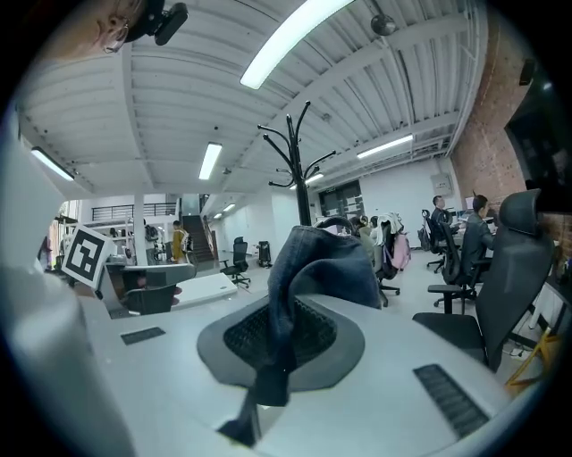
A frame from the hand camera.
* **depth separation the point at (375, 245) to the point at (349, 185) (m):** 2.92
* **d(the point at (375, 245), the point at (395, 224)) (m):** 0.35
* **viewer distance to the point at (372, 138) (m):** 2.43
